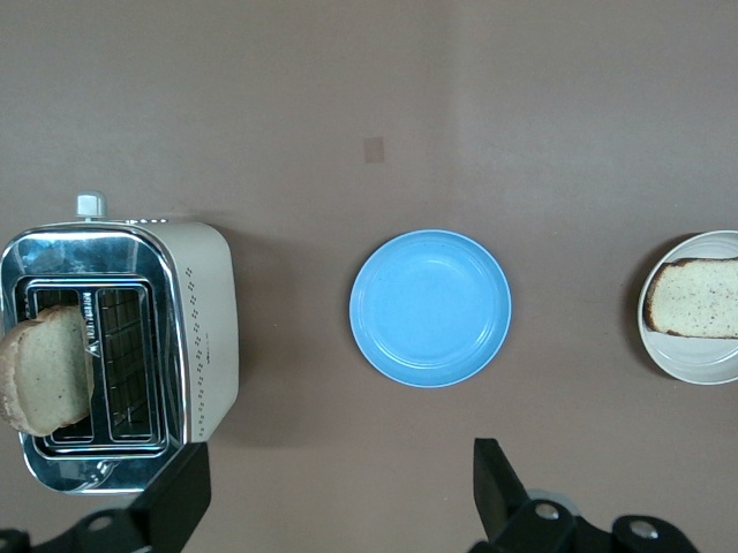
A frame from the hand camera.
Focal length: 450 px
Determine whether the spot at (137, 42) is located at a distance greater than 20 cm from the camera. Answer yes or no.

yes

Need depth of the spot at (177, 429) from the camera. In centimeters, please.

40.4 cm

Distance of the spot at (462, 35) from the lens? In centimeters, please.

52.3 cm

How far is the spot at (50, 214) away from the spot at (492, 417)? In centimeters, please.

61.9 cm

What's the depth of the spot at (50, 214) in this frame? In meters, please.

0.545 m

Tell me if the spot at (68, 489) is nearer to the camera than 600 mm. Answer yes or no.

yes

